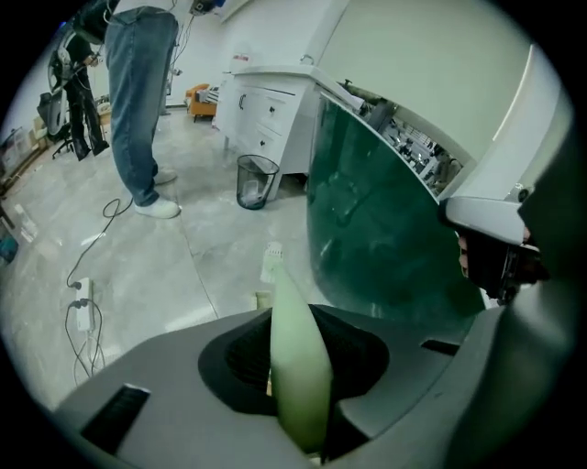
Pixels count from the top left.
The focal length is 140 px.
Input: I'd like the distance from the camera to point (368, 181). Give it in centimeters. Roughly is fine. Answer in JSON.
Output: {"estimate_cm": 24}
Input: I'd like the distance from the camera to point (374, 210). Give it in centimeters. Roughly is fine. Answer in JSON.
Output: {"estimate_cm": 26}
Input: I'd like the distance from the camera to point (231, 164). Give it in centimeters. Roughly is fine. Answer in JSON.
Output: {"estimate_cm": 110}
Input: I'd like the distance from the camera to the white cabinet at (266, 111). Give it in centimeters. Roughly is fine. Answer in JSON.
Output: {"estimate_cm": 66}
Input: I'd like the distance from the camera to point (187, 236). Give it in centimeters. Roughly is fine. Answer in JSON.
Output: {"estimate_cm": 59}
Input: I'd like the distance from the camera to point (414, 226). Give it in centimeters. Roughly is fine. Answer in JSON.
Output: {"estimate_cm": 21}
